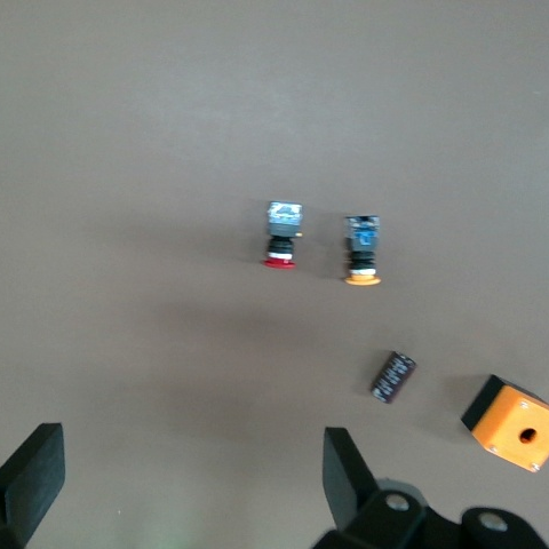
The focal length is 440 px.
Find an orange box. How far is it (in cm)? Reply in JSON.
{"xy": [507, 418], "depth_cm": 51.9}
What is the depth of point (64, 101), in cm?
51.1
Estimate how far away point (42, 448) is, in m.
0.132
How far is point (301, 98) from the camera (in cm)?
50.0
